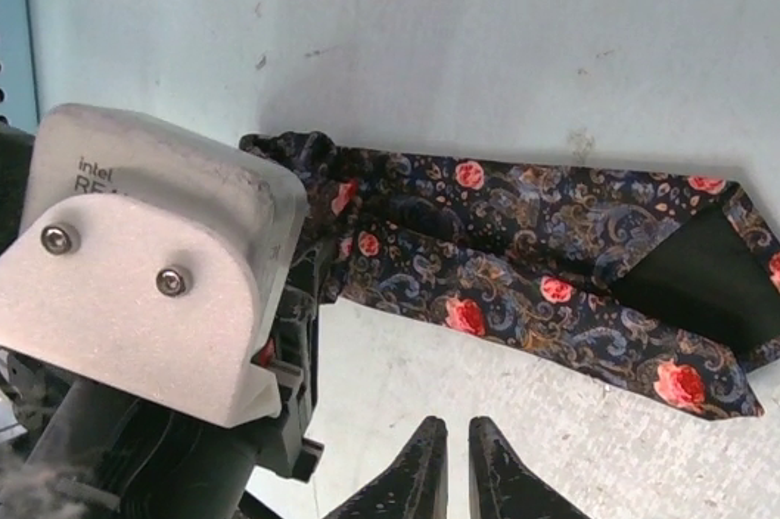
| fingertips to the fabric seen at x=620, y=272 along approach axis | 83 mm |
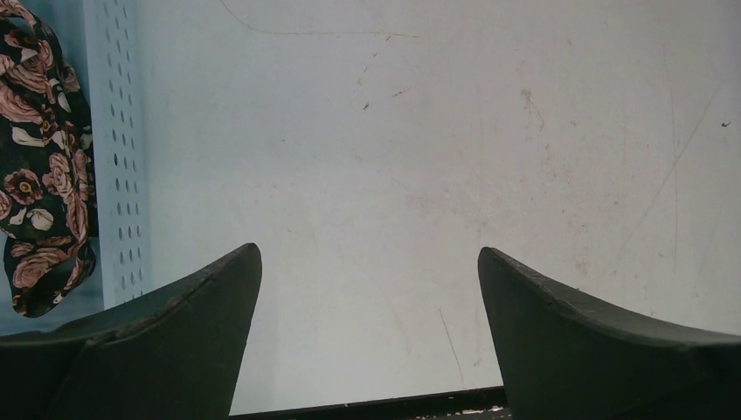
| fingertips to the pink flower seen at x=22, y=181 along approach axis | 77 mm |
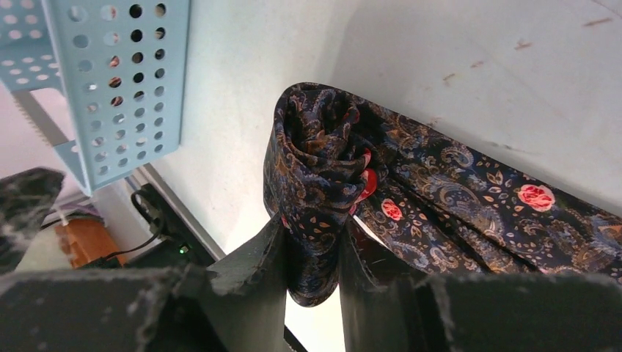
| fingertips to the light-blue plastic basket seen at x=97, y=49 along approach axis | 89 mm |
